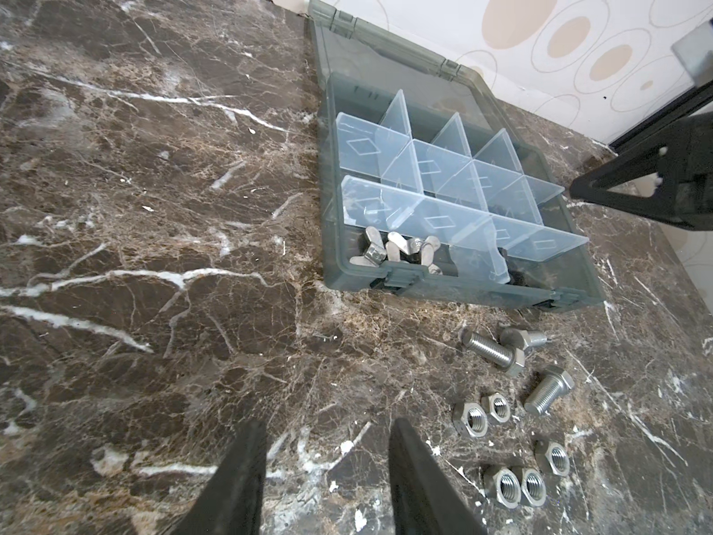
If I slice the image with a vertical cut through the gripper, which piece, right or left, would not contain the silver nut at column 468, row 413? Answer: left
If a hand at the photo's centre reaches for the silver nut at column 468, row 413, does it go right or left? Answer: right
